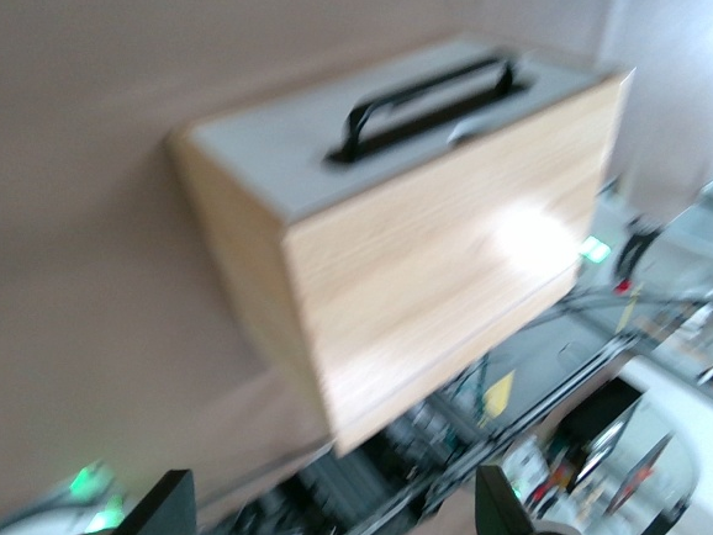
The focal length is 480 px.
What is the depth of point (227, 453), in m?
0.677
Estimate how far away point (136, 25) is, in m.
0.352
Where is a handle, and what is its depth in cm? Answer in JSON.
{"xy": [357, 148], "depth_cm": 36.1}
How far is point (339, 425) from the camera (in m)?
0.431
